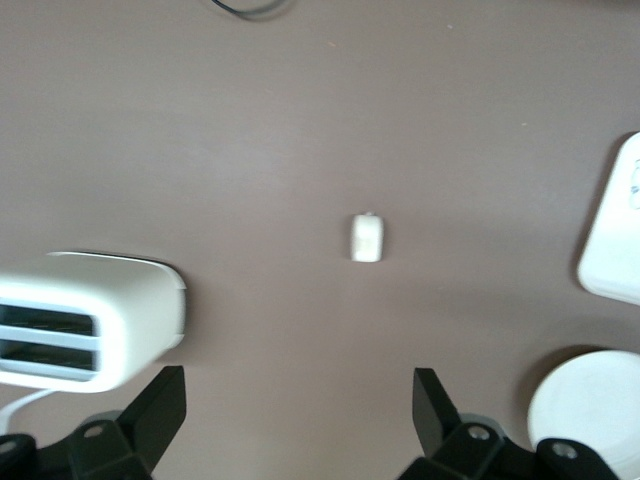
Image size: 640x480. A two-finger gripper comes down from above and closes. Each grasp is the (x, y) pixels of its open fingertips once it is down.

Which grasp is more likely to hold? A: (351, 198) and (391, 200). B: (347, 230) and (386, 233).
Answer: B

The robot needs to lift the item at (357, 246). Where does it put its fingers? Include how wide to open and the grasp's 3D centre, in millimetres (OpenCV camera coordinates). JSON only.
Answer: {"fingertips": [[346, 237], [387, 237]], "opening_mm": 56, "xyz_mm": [61, -9, 540]}

